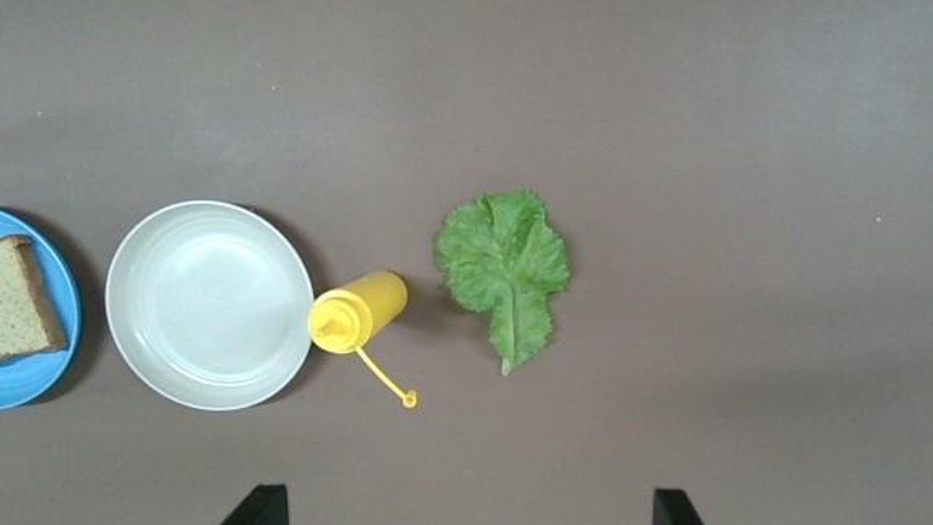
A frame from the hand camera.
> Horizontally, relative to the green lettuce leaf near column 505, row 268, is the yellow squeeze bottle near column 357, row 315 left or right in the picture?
left
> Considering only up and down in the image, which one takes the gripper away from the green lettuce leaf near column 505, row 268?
down
